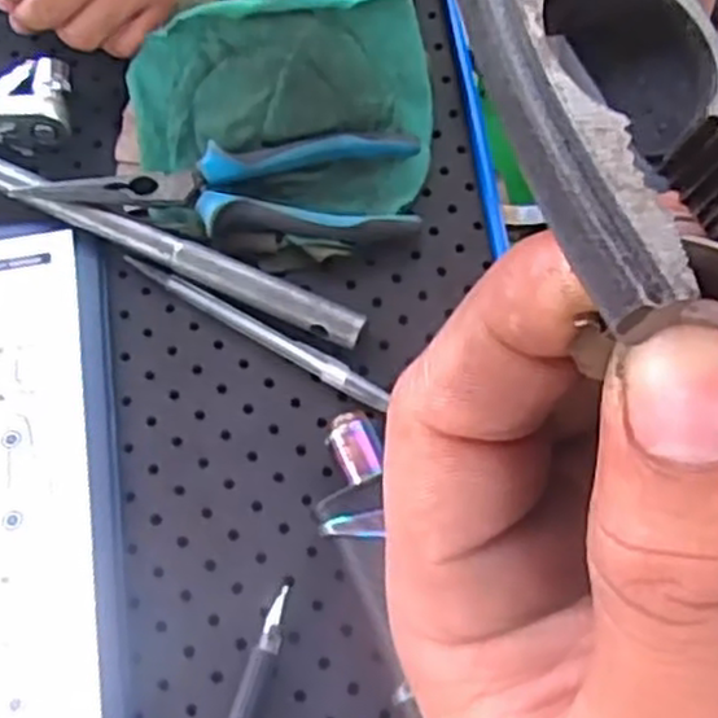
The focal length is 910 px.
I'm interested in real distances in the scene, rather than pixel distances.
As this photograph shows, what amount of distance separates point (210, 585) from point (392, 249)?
175 mm

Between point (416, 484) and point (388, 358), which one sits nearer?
point (416, 484)

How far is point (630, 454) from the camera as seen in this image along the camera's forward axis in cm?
10.3

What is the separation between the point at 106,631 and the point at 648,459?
0.325 meters

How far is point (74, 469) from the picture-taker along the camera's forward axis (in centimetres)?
39.8

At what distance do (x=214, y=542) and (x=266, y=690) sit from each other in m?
0.064

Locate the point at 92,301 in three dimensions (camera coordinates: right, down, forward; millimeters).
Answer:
(-128, -28, 432)

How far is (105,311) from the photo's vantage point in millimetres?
432

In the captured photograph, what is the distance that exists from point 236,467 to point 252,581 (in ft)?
0.164

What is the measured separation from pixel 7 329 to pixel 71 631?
14.4 centimetres

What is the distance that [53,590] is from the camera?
38.1 centimetres

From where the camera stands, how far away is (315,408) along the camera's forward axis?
1.356ft

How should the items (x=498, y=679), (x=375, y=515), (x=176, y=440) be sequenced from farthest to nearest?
(x=176, y=440) > (x=375, y=515) > (x=498, y=679)

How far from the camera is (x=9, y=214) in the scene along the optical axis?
0.451 meters

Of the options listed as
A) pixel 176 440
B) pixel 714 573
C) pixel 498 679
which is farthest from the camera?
pixel 176 440

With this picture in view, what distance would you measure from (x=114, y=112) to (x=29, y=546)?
0.750 feet

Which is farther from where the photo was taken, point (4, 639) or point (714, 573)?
point (4, 639)

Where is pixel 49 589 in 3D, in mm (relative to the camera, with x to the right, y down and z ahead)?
(-130, 96, 381)

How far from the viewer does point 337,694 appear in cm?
37.1

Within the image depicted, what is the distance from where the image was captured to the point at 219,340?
0.426 m

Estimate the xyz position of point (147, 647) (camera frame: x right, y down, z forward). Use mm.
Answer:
(-89, 119, 380)

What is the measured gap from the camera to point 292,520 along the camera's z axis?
0.395 meters

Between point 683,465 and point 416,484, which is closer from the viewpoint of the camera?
point 683,465
